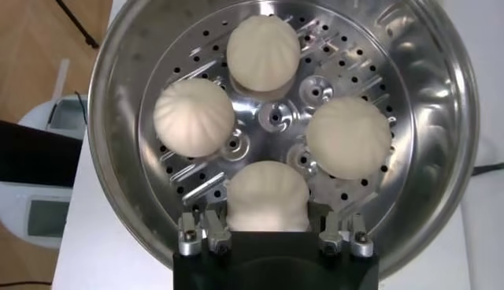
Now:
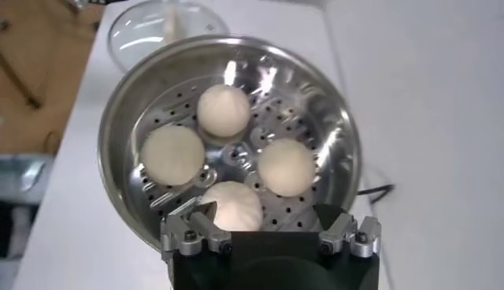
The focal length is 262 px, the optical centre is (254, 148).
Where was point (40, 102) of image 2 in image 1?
[96, 42]
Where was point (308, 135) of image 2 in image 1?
[383, 90]
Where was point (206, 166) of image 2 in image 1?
[237, 132]
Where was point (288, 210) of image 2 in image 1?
[344, 196]
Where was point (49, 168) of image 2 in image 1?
hidden
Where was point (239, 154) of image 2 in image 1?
[282, 116]
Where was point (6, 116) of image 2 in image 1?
[72, 58]
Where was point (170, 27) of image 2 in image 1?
out of view
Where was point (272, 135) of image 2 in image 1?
[330, 90]
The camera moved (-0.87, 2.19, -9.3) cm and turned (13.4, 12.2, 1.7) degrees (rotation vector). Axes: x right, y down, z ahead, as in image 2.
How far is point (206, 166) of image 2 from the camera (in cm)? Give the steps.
Match in image 1: (237, 132)
Lens distortion: small
With the camera's turn undone = (237, 132) rotated by (-13.4, -12.2, -1.7) degrees = (179, 196)
Parallax in y = 196 − 166 = 30 px
Pixels from centre = 196 − 148 = 48 px
Depth = (focal length × move down − pixels from centre × move ahead) ÷ parallax = (262 × 2.19 − 48 × (-9.3)) ÷ 30 = (573.78 − (-446.4)) ÷ 30 = 1020.18 ÷ 30 = 34.0 cm
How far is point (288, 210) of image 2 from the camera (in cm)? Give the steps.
Match in image 1: (344, 196)
Lens distortion: small
With the camera's turn undone = (344, 196) rotated by (-13.4, -12.2, -1.7) degrees = (291, 257)
Parallax in y = 257 − 210 = 47 px
Pixels from centre = 257 − 148 = 109 px
Depth = (focal length × move down − pixels from centre × move ahead) ÷ parallax = (262 × 2.19 − 109 × (-9.3)) ÷ 47 = (573.78 − (-1013.7)) ÷ 47 = 1587.48 ÷ 47 = 33.8 cm
